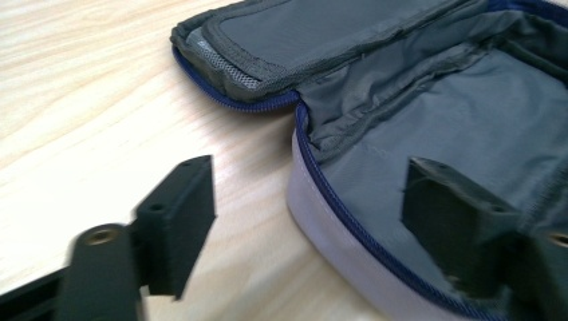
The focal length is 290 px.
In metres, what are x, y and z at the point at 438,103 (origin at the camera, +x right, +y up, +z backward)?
(0.101, 0.037, -0.187)

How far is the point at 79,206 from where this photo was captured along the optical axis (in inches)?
5.14

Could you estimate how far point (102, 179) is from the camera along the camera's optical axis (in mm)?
138

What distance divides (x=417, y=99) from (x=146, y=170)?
16.5 cm

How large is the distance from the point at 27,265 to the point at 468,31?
0.917 ft

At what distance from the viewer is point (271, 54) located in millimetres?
149

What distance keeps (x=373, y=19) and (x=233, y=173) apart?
0.389ft

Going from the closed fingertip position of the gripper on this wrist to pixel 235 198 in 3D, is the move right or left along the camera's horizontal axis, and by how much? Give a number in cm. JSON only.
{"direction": "left", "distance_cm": 3.4}

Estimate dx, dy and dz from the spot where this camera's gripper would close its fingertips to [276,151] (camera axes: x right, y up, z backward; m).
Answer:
(-0.014, 0.011, -0.047)

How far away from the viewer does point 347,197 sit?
13.8cm

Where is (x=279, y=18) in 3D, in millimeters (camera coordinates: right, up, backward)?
(-2, 87, -178)

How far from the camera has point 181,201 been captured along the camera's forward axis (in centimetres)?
6.9

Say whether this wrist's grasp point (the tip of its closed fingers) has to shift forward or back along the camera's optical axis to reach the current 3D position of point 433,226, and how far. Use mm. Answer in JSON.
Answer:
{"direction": "back", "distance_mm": 31}

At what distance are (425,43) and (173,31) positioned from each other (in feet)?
0.503

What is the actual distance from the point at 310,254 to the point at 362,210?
0.032 m

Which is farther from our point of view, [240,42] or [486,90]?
[486,90]

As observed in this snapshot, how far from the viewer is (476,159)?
170 mm

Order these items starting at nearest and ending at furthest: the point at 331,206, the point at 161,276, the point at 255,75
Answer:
the point at 161,276 → the point at 331,206 → the point at 255,75

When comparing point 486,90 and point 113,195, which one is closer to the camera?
point 113,195

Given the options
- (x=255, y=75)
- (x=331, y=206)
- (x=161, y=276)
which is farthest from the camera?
(x=255, y=75)

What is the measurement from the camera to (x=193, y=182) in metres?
0.078

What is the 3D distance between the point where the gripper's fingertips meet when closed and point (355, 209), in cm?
3.6

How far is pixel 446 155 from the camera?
16.7cm

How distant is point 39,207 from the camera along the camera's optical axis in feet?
0.419

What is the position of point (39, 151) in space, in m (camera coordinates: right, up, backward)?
(-0.119, 0.004, -0.141)

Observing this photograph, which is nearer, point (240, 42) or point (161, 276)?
point (161, 276)

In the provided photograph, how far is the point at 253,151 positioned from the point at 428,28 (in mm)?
126
